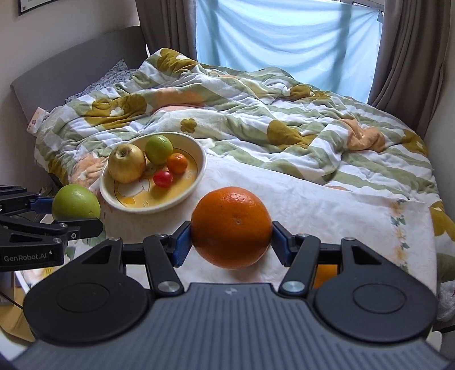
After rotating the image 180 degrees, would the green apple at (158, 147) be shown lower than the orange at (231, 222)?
yes

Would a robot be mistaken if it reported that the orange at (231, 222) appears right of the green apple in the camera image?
no

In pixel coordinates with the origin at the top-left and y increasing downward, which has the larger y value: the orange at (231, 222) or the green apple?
the orange

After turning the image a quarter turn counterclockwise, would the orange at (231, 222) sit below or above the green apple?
above

